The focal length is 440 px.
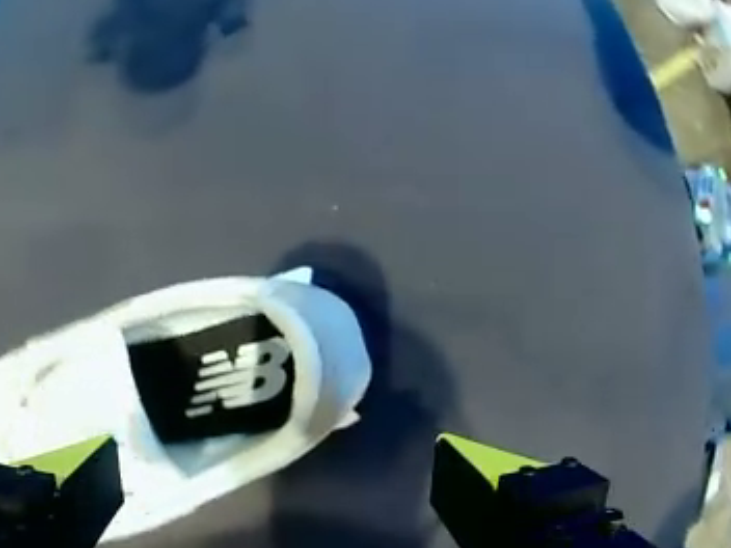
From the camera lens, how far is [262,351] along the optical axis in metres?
0.21

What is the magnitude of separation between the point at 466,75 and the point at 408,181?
0.333ft

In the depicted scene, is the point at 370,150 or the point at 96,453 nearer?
the point at 96,453

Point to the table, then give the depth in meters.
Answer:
(451, 183), 0.280 meters

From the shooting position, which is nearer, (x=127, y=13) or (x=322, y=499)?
(x=322, y=499)

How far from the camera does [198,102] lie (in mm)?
271

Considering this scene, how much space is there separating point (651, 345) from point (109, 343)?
13.60 inches

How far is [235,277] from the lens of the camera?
0.25 metres

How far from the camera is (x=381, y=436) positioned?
0.816 feet

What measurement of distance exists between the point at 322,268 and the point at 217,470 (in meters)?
0.14

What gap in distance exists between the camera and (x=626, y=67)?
0.32 meters

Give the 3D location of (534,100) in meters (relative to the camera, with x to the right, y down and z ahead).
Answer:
(0.134, -0.129, 0.300)

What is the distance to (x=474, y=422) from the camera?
0.841ft

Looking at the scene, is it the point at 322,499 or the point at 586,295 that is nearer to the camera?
the point at 322,499

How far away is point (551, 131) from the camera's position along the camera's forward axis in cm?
29.6

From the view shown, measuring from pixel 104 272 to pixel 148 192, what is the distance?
61mm

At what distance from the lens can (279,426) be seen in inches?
7.77

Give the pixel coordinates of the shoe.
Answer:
(96, 424)

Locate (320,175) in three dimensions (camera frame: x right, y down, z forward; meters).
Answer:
(-0.027, -0.062, 0.271)
